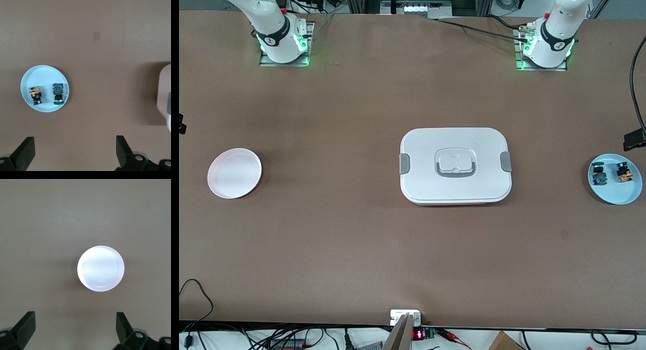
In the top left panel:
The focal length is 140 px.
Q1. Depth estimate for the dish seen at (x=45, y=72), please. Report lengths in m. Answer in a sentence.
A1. The dish seen at (x=45, y=72) appears at a camera distance of 0.522 meters.

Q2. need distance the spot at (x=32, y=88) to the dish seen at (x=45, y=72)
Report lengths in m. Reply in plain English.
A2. Straight-line distance, the spot at (x=32, y=88) to the dish seen at (x=45, y=72): 0.072 meters.

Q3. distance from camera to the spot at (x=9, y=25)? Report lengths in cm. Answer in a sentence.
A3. The spot at (x=9, y=25) lies at roughly 48.8 centimeters from the camera.

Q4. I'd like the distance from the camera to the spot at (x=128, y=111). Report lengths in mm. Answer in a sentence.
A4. The distance from the camera to the spot at (x=128, y=111) is 548 millimeters.

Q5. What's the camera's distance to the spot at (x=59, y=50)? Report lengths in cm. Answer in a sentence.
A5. The spot at (x=59, y=50) sits 50.3 centimeters from the camera.

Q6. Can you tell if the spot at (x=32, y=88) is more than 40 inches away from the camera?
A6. No

